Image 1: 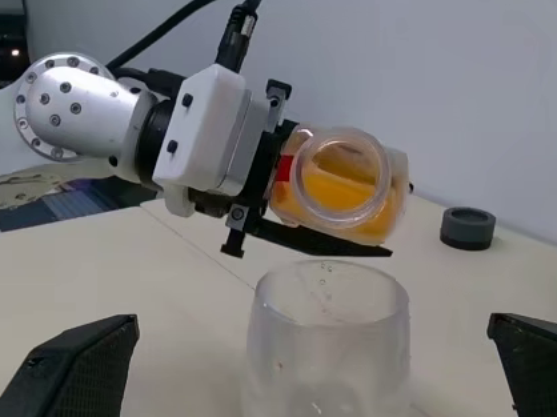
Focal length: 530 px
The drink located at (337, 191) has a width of 5.8 centimetres.
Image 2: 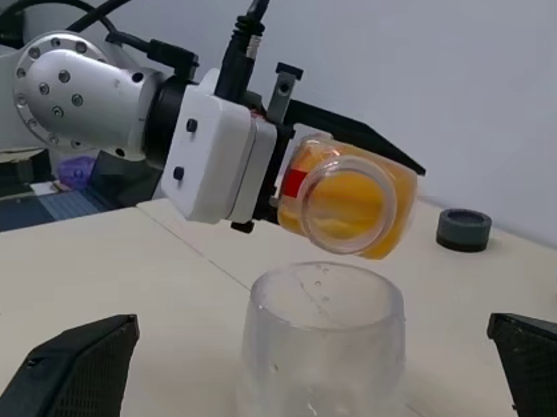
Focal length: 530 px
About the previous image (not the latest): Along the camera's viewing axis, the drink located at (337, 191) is 22.7 centimetres out.
